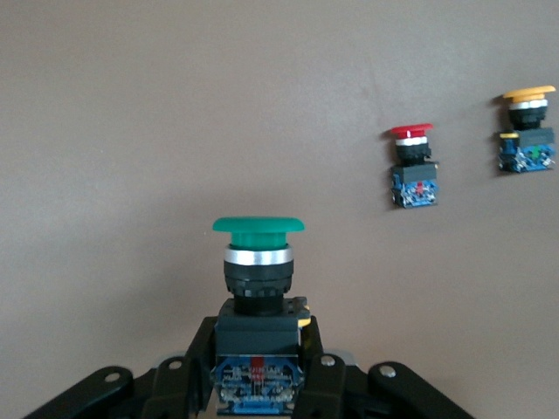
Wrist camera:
| point 526,149 depth estimate | 311 mm |
| camera depth of point 288,33 | 318 mm |
| point 543,142 distance from lens | 310 mm |
| camera-to-point 303,246 distance | 350 mm |
| depth of point 237,228 | 129 mm |
| point 542,208 z-depth | 348 mm |
